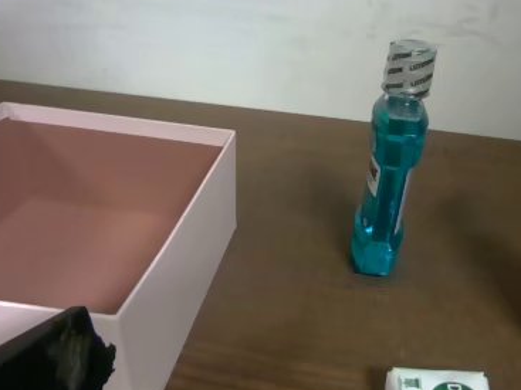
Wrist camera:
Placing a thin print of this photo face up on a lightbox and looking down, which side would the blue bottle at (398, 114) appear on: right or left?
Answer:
Right
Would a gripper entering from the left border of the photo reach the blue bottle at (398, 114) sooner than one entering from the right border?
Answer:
No
